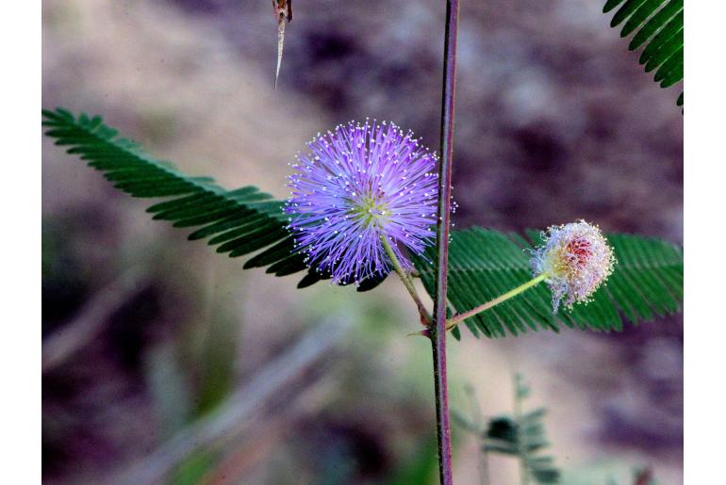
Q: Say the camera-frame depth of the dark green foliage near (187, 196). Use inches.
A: 6.2in from the camera.
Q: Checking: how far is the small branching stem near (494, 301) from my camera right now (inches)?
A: Somewhere near 4.7in.
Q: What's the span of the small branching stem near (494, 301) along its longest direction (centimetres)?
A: close to 1.2cm
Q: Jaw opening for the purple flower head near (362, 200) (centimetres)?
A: 2.0cm
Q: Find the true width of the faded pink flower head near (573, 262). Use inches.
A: I'd put it at 0.4in.
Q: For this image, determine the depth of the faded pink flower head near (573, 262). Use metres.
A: Looks like 0.128m.
